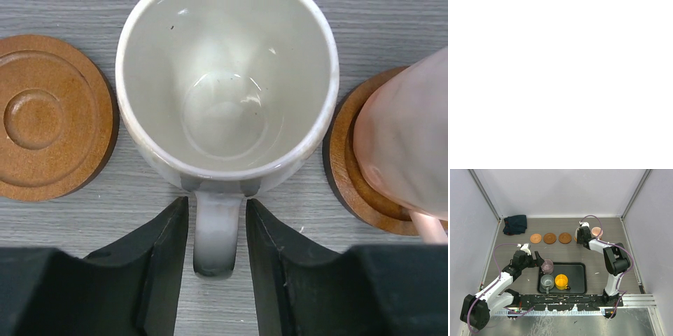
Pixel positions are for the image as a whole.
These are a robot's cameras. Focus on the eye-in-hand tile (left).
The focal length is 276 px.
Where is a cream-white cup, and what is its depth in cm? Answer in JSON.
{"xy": [224, 92], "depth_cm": 16.6}
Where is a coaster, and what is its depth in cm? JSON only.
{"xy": [348, 179], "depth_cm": 17.5}
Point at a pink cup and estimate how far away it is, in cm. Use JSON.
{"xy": [406, 140], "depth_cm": 11.7}
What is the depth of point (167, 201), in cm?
18.8
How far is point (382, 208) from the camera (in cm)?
17.7
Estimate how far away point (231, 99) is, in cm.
16.8
